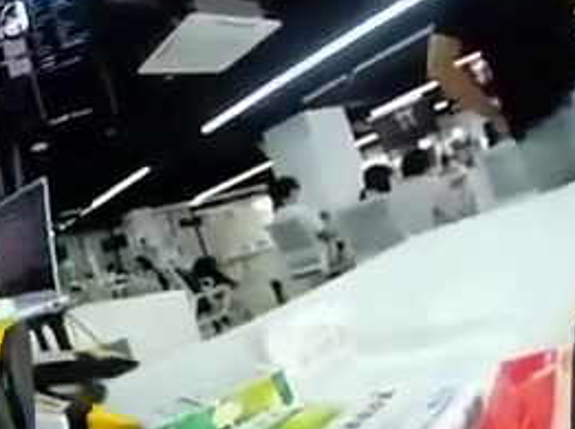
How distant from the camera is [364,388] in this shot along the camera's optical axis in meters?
0.395

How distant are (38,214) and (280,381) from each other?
69.2cm

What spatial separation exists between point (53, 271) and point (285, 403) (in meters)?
0.622

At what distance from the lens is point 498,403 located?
231 millimetres

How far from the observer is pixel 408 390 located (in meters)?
0.287

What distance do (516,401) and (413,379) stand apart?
153 millimetres

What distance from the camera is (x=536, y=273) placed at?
19.97 inches

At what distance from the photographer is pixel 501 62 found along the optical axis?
1.143m

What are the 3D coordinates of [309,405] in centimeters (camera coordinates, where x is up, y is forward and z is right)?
(-14.3, 32.3, 1.6)

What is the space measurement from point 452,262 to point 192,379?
0.471 metres

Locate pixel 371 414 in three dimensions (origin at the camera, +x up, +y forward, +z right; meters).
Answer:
(-0.129, 0.272, 0.051)

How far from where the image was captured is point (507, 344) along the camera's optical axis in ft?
1.174

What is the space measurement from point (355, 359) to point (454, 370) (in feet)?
0.480

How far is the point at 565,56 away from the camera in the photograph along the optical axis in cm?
101.2

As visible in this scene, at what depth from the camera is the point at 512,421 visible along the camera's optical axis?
20.7 cm

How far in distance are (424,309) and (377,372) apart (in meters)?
0.179

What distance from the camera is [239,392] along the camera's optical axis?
34.0cm

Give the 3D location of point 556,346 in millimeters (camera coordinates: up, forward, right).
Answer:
(-111, 306, 202)
